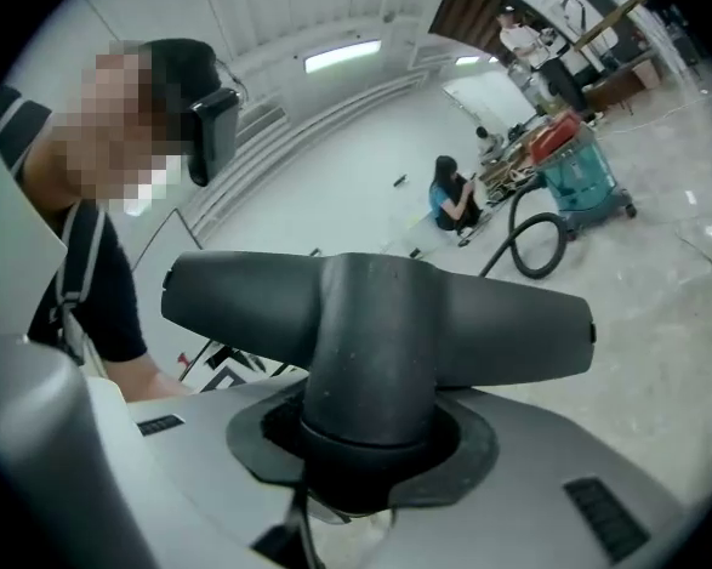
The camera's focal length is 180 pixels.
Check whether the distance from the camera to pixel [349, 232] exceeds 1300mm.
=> yes
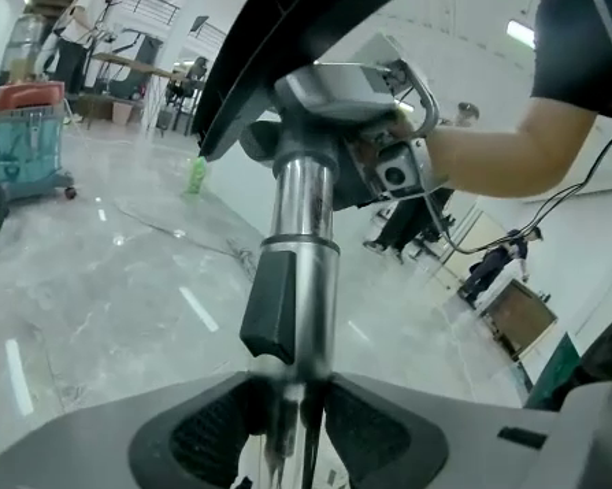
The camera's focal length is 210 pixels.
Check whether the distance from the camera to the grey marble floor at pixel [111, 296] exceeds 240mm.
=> yes
